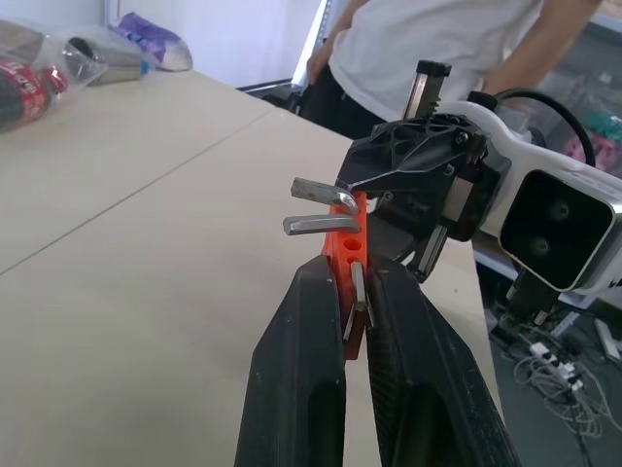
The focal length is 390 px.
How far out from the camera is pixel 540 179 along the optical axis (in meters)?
0.16

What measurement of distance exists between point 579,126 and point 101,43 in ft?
1.94

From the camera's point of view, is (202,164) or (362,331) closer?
(362,331)

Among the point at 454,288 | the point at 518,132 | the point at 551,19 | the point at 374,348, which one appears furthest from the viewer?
the point at 551,19

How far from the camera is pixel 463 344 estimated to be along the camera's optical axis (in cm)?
6.7

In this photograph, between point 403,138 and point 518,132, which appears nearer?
point 403,138

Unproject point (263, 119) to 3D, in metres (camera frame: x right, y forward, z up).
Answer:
(-0.087, 0.700, 0.215)

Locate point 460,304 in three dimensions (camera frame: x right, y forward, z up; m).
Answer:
(0.164, 0.426, -0.074)

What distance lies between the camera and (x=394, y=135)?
13.7 centimetres

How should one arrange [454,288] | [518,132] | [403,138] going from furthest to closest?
[454,288]
[518,132]
[403,138]

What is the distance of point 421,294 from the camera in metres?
0.08

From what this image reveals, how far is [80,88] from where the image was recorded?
1.625 ft

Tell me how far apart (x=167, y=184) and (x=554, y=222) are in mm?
361

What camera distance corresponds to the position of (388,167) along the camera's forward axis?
0.12m

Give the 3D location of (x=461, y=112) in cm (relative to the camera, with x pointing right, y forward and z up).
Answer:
(7.0, 18.1, 5.9)

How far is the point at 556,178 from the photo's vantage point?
0.15m

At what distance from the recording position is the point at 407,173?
0.13m

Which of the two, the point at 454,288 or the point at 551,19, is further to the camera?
the point at 551,19

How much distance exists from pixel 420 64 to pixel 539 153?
0.209 ft

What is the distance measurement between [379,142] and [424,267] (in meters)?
0.07

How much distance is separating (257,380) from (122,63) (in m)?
0.64

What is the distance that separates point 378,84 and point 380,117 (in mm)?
75

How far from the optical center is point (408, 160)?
0.430 ft
